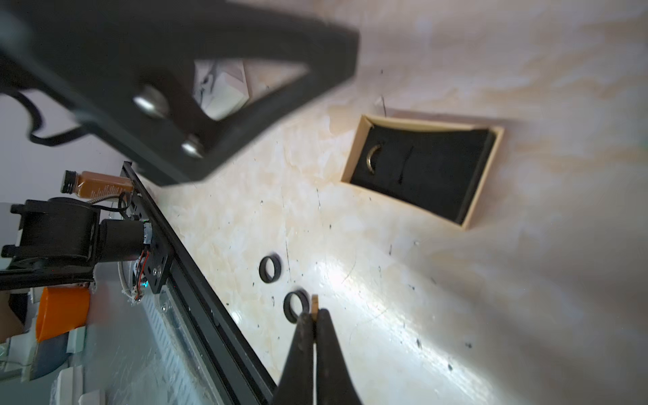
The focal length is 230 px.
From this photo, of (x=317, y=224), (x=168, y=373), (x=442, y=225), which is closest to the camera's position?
(x=442, y=225)

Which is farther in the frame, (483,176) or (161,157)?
(483,176)

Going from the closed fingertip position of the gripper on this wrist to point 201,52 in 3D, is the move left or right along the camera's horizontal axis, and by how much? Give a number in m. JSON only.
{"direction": "left", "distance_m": 0.030}

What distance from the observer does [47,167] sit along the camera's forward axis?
1.633ft

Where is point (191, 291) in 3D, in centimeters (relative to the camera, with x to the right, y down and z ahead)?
(-16.3, 11.8, 29.9)

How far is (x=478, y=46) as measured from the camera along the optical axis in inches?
5.53

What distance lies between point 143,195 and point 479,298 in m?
0.56

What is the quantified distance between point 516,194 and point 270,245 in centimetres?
19.0

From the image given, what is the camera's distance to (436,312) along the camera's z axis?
0.437ft

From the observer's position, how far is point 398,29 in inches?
6.89

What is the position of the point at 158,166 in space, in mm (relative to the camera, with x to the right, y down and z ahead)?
(-58, -10, 84)

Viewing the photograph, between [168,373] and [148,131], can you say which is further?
[168,373]

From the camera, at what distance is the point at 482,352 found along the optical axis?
118mm

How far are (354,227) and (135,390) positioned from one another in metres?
0.44

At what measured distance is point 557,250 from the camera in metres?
0.11

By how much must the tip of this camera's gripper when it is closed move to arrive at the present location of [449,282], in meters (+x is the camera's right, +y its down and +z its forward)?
(0.077, -0.003, 0.036)

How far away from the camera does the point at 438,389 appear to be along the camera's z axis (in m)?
0.13

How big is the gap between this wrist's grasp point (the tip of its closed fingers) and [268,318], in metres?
0.14

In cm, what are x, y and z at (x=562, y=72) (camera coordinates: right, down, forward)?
(12.7, -5.8, 11.6)

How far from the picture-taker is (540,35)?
0.405ft

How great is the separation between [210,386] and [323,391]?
0.824 ft

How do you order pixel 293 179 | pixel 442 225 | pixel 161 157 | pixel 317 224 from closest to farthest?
pixel 161 157 → pixel 442 225 → pixel 317 224 → pixel 293 179

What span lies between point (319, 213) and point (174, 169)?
0.408 ft

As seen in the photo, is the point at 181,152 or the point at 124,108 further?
the point at 181,152

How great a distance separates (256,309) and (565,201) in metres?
0.23

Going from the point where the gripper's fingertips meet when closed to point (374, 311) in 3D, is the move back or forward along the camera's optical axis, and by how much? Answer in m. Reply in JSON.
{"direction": "forward", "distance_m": 0.059}

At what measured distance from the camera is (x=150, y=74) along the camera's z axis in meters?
0.06
